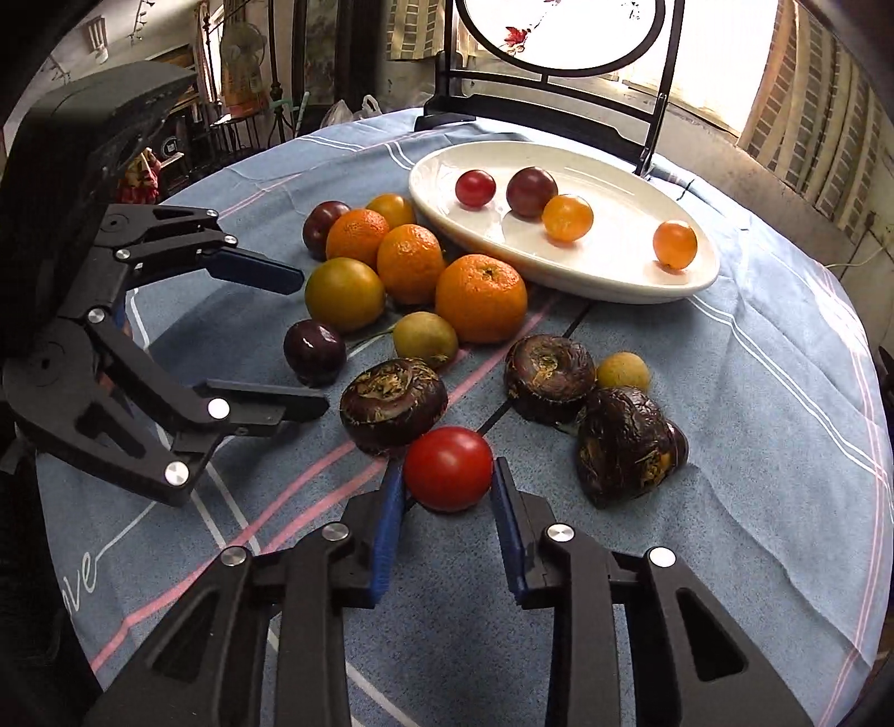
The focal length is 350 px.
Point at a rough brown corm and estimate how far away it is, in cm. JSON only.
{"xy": [393, 403], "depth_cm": 11.7}
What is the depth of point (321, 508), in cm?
11.6
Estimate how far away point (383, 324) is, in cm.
17.5
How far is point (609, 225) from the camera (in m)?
0.252
